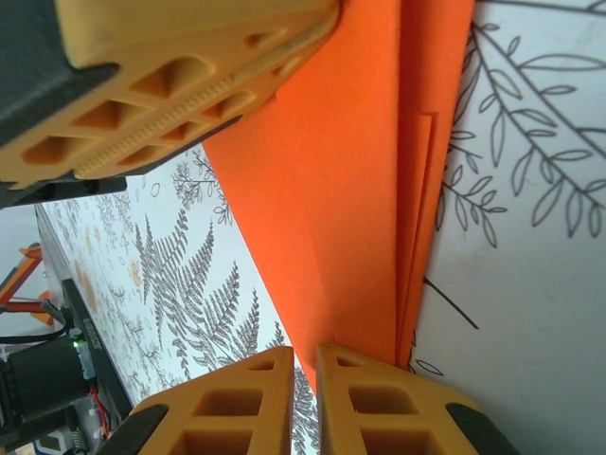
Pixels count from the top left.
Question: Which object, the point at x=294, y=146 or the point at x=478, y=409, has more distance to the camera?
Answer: point at x=294, y=146

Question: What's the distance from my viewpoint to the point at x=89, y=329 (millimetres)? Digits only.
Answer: 363

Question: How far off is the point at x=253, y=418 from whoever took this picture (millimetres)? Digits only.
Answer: 61

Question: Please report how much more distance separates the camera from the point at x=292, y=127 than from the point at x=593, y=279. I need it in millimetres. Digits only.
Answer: 32

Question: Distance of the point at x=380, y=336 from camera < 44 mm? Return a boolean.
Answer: False

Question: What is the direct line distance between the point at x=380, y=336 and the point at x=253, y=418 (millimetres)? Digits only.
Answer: 34

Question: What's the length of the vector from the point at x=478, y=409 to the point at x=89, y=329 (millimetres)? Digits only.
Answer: 391

